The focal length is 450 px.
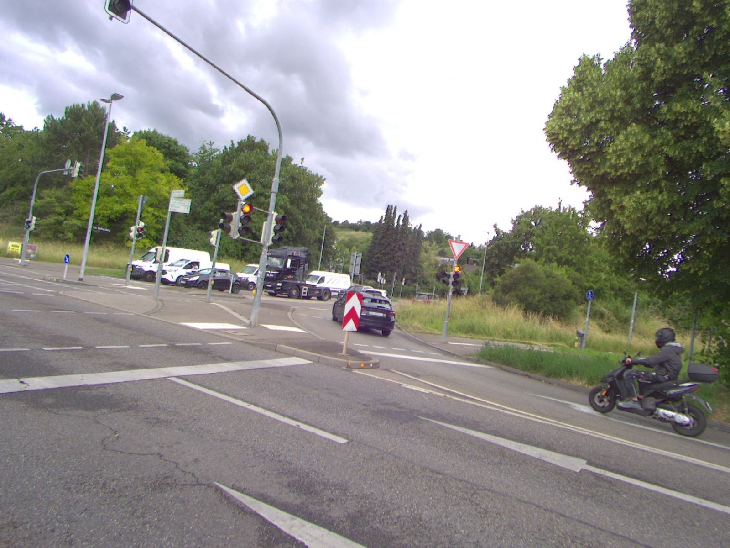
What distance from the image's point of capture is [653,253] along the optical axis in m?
12.5

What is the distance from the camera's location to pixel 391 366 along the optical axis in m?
9.36

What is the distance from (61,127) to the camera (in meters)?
48.2

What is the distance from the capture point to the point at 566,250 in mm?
33084

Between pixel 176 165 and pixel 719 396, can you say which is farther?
pixel 176 165

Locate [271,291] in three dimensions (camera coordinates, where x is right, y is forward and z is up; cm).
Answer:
(-677, 3307, -122)

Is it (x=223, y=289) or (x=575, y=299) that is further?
(x=223, y=289)

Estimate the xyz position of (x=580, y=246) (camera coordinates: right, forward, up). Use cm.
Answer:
(1701, 3496, 205)

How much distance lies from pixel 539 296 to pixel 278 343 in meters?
20.2

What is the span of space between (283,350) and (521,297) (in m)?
19.8

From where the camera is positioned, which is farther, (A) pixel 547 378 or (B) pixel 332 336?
(B) pixel 332 336

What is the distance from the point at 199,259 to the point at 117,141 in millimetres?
25242

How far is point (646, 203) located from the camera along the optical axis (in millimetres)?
9092

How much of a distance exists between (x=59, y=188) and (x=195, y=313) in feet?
164

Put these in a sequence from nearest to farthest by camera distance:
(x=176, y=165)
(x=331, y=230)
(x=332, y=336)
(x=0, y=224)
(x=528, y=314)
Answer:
(x=332, y=336) < (x=528, y=314) < (x=0, y=224) < (x=176, y=165) < (x=331, y=230)

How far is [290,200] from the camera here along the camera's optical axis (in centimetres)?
6156

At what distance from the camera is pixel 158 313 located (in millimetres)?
12652

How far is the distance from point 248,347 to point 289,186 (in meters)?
51.6

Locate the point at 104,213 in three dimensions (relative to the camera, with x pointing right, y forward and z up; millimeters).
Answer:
(-25896, 45902, 5739)

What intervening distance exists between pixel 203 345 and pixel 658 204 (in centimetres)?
969

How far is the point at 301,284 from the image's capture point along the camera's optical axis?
34.1 metres

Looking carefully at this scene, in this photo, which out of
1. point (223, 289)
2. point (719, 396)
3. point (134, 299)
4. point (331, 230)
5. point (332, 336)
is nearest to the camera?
point (719, 396)

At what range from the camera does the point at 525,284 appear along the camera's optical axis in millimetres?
26598
